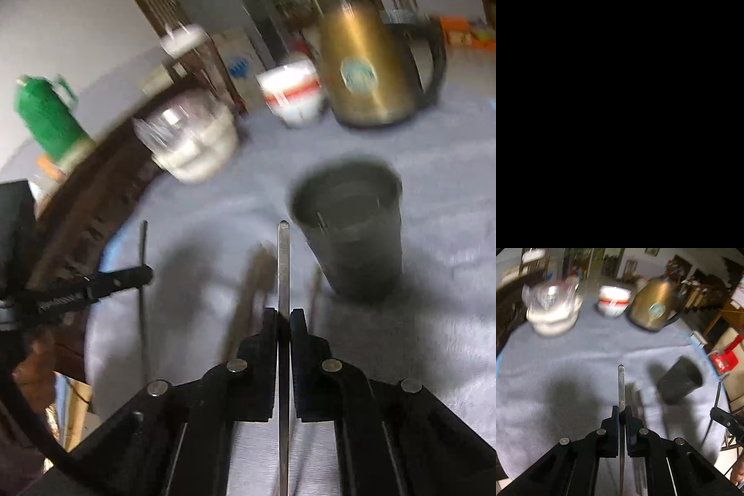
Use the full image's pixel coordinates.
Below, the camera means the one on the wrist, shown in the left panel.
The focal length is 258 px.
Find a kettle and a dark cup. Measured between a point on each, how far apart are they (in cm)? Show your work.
Kettle: pixel (368, 67), depth: about 27.6 cm
Dark cup: pixel (354, 237), depth: about 14.7 cm
Offset across the image: about 25.8 cm
Depth offset = 27.6 - 14.7 = 12.9 cm
Distance = sqrt(offset across the image^2 + depth offset^2) = sqrt(25.8^2 + 12.9^2) = 28.8 cm
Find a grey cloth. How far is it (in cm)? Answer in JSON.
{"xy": [485, 288], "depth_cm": 16.7}
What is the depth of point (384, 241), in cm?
15.9
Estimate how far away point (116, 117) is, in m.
1.353
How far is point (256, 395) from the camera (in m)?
0.073
